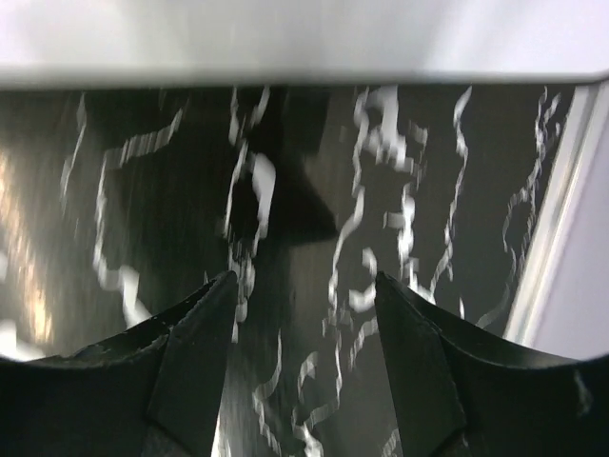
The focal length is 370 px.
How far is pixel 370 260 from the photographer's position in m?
0.18

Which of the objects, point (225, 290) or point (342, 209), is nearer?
point (225, 290)

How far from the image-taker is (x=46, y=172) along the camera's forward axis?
0.437 ft

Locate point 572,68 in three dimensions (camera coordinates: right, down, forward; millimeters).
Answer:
(98, -61, 136)

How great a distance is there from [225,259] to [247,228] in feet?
0.06

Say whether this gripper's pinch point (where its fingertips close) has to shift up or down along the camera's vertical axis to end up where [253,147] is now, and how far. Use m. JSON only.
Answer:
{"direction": "up", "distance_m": 0.053}

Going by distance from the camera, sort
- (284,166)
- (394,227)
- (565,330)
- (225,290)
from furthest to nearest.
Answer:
1. (565,330)
2. (394,227)
3. (284,166)
4. (225,290)

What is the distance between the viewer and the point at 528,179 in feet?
0.62

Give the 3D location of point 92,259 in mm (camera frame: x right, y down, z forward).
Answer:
(-87, 11, 149)

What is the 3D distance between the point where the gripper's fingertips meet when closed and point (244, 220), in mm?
37

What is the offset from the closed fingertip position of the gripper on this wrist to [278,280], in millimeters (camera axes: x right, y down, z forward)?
(-12, 3, 24)

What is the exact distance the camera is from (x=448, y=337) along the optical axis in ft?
0.27

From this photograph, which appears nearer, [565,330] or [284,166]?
[284,166]

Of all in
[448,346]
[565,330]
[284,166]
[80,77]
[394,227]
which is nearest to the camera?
[448,346]

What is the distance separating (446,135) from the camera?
6.60 inches

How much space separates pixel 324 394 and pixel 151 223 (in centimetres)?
13.3

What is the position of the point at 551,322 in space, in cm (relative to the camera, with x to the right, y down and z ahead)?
(19.9, 7.3, 30.1)

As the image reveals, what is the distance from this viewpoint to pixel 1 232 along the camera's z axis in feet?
0.45

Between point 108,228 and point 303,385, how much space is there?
12.6 centimetres

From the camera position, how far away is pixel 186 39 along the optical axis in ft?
0.32

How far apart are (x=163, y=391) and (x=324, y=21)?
0.10 meters

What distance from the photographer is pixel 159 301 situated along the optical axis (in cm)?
16.3

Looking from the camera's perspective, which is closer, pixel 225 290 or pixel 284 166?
pixel 225 290

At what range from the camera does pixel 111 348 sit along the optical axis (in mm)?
77

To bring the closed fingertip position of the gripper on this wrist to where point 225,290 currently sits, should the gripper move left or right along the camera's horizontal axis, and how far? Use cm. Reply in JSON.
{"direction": "left", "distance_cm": 2.7}

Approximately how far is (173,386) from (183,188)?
0.09 m
